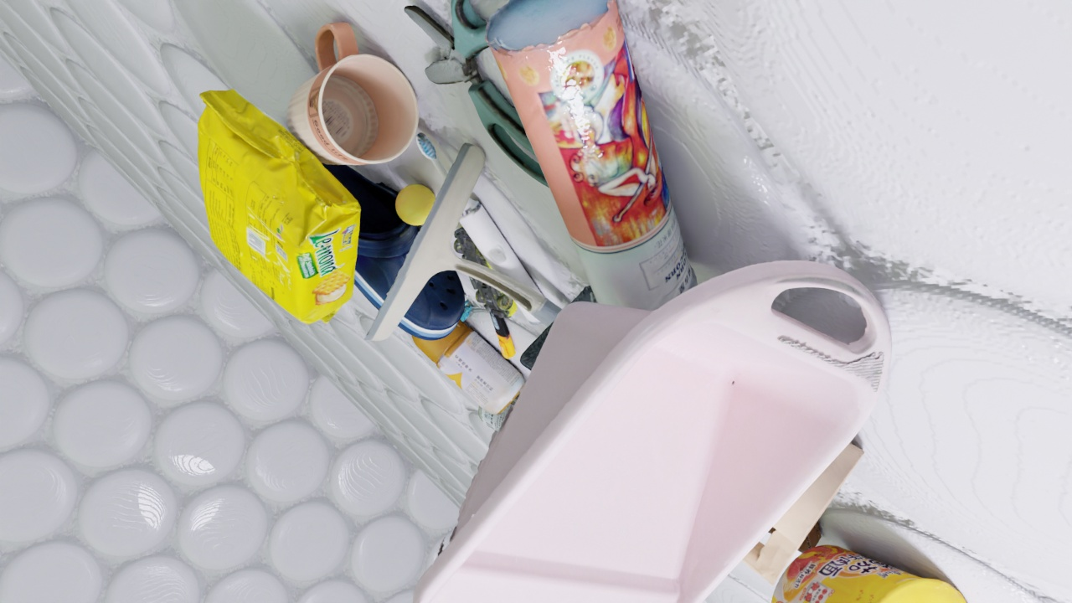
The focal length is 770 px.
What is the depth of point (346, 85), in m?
0.602
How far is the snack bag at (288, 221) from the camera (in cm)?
72.9
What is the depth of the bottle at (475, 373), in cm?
100.6
